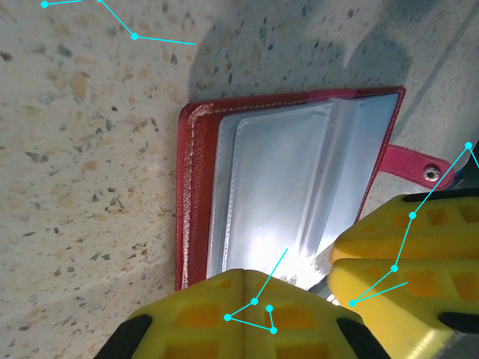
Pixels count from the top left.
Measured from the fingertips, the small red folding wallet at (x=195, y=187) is four centimetres away.
